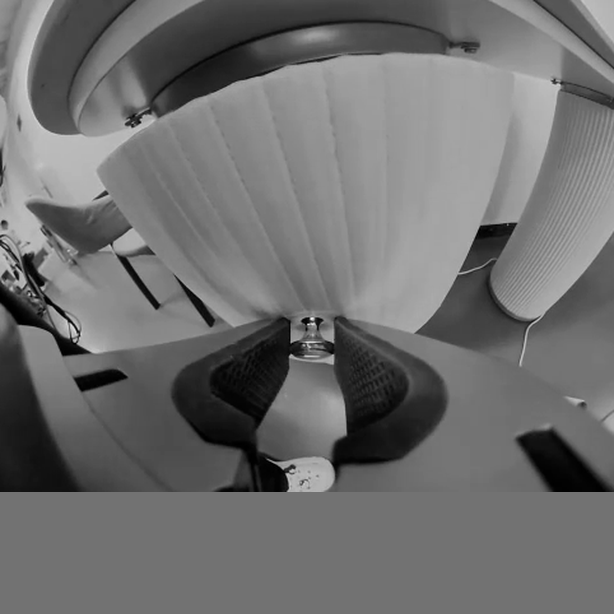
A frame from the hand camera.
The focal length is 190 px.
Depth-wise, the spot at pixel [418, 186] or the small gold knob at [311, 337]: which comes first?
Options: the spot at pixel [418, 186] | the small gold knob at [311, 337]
the spot at pixel [418, 186]
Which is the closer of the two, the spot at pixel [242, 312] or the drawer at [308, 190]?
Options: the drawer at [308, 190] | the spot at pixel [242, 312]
the drawer at [308, 190]
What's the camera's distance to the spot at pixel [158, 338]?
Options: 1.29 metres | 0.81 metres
0.81 metres
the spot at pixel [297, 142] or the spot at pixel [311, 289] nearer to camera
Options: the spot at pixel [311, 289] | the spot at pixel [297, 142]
the spot at pixel [297, 142]
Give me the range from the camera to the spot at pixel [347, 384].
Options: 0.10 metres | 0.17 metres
0.10 metres
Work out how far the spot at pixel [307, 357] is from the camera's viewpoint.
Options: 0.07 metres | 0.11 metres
0.11 metres
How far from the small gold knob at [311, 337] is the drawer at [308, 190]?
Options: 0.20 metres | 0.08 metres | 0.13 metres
0.08 metres
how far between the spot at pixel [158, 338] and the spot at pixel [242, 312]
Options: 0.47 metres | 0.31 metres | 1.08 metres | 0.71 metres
1.08 metres
